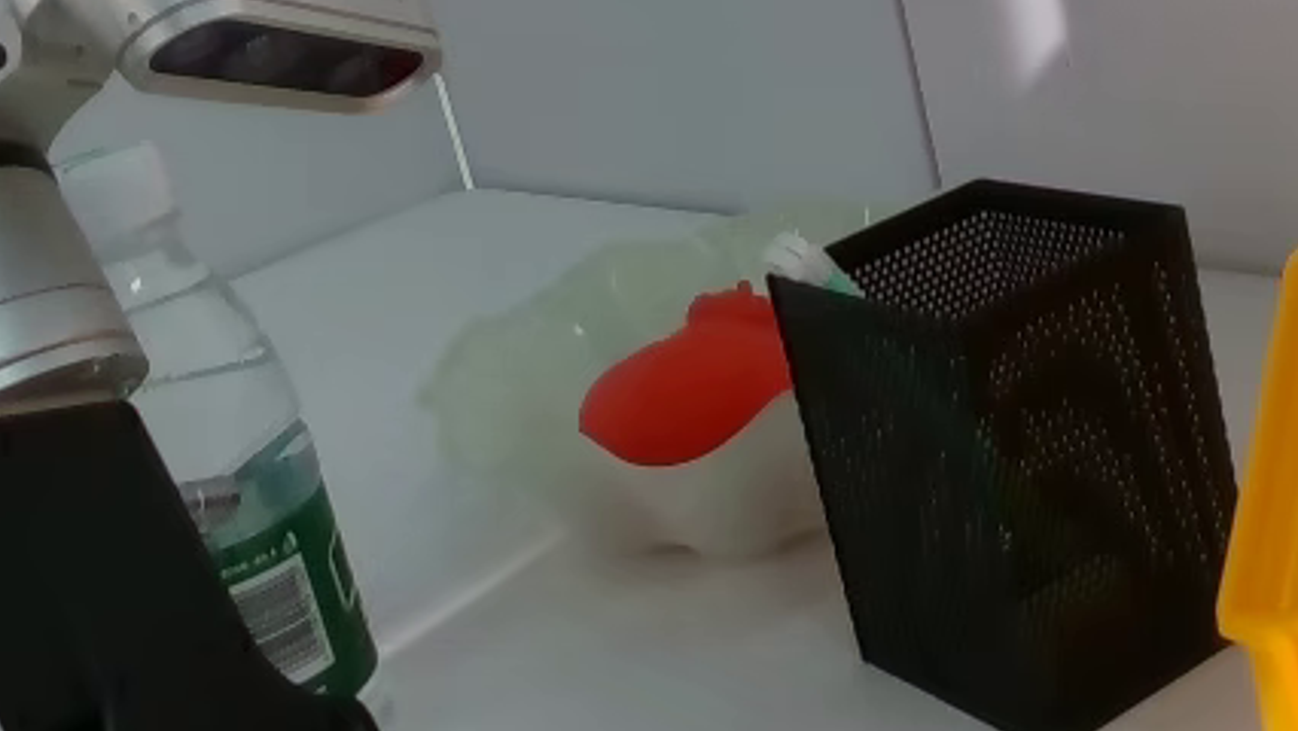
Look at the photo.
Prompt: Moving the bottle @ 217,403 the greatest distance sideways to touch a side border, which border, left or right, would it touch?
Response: right

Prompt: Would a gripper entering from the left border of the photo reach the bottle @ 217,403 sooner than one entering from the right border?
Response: yes

